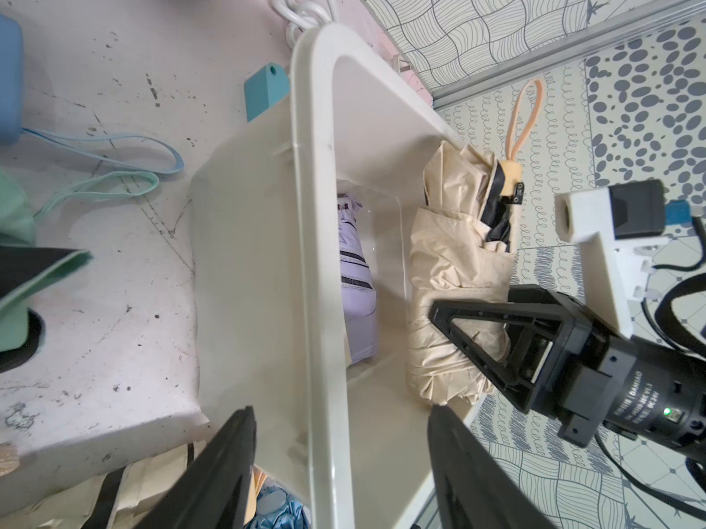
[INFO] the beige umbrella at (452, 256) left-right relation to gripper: Right.
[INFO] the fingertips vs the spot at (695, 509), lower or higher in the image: Higher.
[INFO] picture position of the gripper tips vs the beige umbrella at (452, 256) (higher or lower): Lower.
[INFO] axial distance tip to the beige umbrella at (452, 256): 127 mm.
